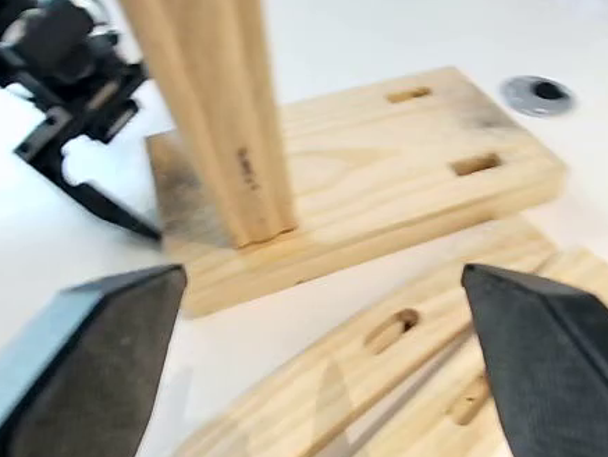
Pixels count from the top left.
**How far away does point [532, 264] sit from the point where this was shot?**
~22.6cm

**How far would I have to move to get from point [502, 393] to point [21, 151] in a straight line?**
~26.4cm

**So is point [21, 151] further from the camera than 54cm, would you say?**
no

**depth from camera for point [253, 276]**
~21.9cm

**Tell me how far into the scene point [344, 357] sits, measured from the camera.**
~18.8cm

**distance from camera to point [176, 454]?**
~17.0cm

**Looking at this photo, what's the depth of point [502, 393]?**
~8.1cm

**From the camera, how far is point [238, 92]?**
~16.4cm

